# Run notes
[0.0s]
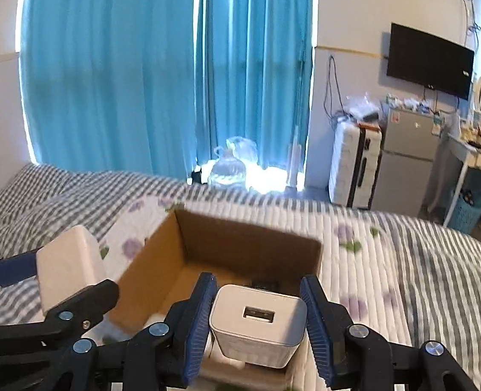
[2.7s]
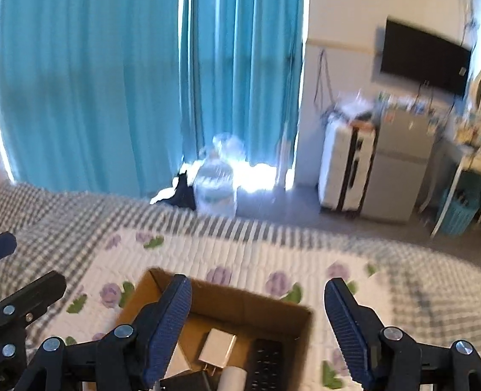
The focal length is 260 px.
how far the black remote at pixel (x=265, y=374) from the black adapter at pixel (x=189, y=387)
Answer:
10cm
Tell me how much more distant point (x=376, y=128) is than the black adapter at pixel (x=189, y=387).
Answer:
118cm
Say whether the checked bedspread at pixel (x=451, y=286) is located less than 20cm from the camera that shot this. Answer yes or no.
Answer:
No
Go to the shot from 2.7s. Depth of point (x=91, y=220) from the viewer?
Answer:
52cm
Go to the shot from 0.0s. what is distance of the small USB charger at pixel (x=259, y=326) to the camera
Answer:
9cm
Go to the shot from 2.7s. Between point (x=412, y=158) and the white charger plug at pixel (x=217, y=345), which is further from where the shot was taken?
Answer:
Point (x=412, y=158)
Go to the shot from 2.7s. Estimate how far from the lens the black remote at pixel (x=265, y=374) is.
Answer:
29cm
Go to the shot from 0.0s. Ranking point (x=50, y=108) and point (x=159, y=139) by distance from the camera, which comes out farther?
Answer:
Point (x=159, y=139)
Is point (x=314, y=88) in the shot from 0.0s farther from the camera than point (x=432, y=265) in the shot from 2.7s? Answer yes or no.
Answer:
Yes
